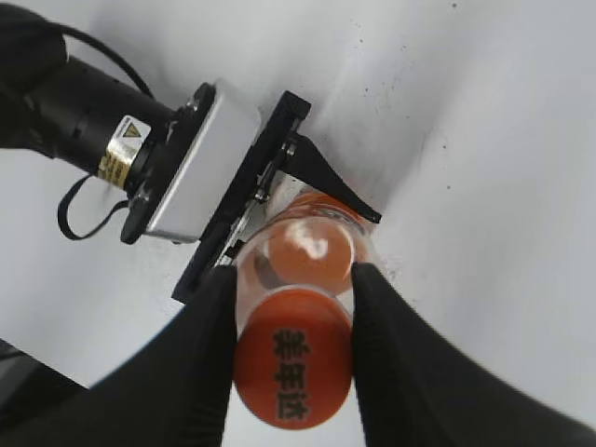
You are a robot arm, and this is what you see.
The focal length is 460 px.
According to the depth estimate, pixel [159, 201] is 20.0 centimeters from the camera.
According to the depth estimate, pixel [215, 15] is 33.3 centimeters from the camera.
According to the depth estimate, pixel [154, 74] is 34.3 centimeters from the camera.
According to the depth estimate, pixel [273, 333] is 10.5 centimeters from the camera.
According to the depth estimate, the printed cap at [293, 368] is 10.5 centimeters from the camera.
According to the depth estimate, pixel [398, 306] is 9.5 centimeters from the camera.
